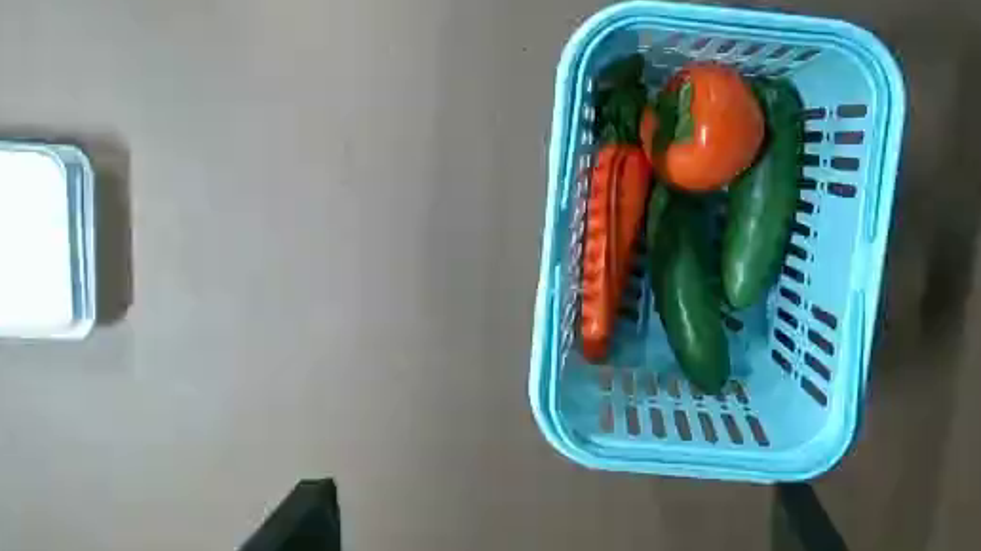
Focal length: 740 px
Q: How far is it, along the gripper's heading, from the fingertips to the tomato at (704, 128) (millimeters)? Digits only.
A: 340
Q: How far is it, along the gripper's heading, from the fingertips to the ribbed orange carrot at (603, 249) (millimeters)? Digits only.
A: 385
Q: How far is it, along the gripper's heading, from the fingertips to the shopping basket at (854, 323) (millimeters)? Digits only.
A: 286
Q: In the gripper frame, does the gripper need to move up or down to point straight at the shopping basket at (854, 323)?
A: down
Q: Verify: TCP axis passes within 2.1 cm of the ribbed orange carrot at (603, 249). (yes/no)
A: Yes
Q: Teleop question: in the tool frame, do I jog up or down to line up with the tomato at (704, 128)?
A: up
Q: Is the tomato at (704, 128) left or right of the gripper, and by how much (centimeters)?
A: 7.5 to the right
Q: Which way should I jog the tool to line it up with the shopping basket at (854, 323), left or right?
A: right
